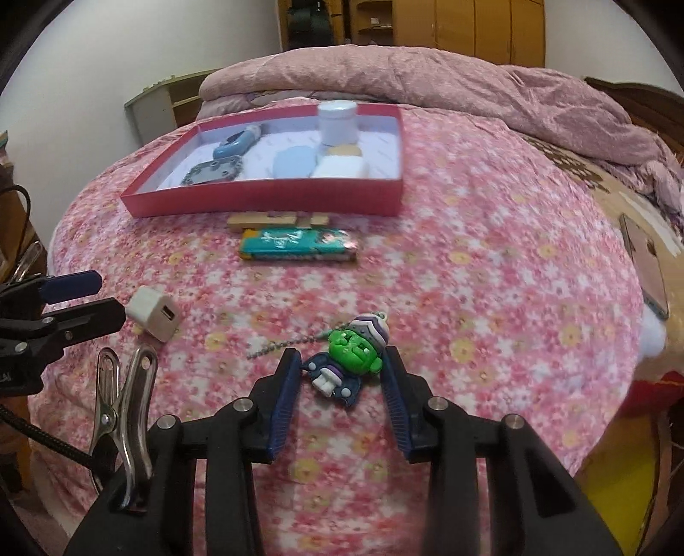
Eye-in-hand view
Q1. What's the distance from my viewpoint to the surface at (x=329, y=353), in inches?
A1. 4.6 in or so.

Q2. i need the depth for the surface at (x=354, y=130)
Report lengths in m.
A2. Close to 0.235 m.

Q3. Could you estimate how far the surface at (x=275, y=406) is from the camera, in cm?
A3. Maybe 7.9 cm.

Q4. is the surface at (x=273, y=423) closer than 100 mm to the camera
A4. yes

